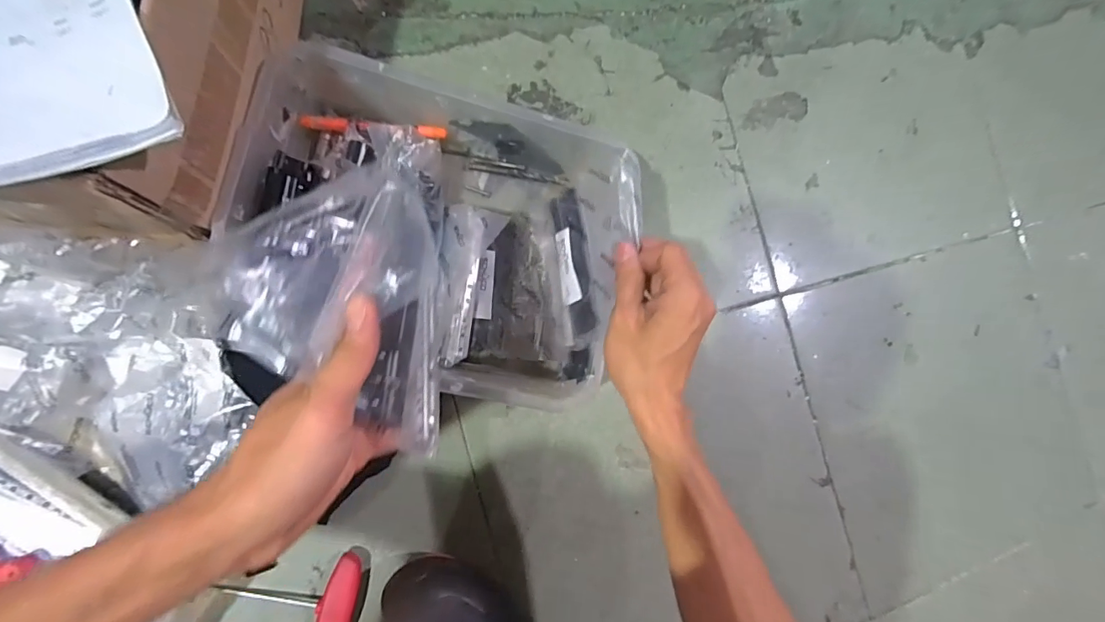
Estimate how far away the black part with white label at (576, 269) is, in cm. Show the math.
Endpoints: (563, 193), (585, 346)
Physical size ≈ 14.5 cm
Size in pixels = √((585 − 563)² + (346 − 193)²) = 155 px
Focal length ≈ 480 px
Distance = focal length × physical size / size in pixels = 480 × 14.5 / 155 = 44.9 cm
